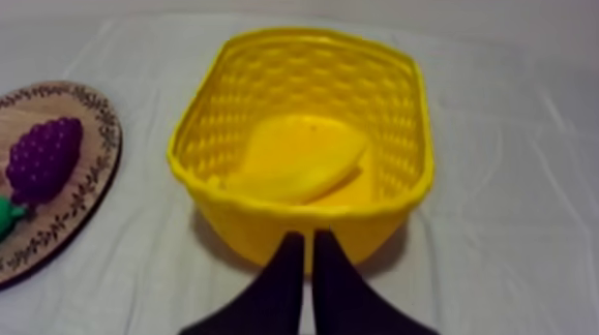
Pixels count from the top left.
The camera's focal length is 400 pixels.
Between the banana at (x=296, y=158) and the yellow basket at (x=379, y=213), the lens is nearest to the yellow basket.
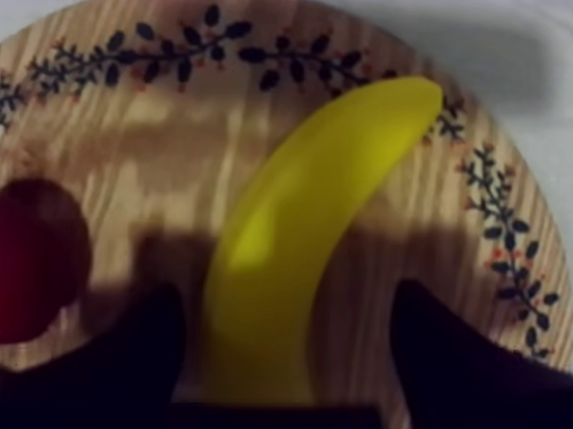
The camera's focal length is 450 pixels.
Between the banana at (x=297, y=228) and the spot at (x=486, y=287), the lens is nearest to the banana at (x=297, y=228).
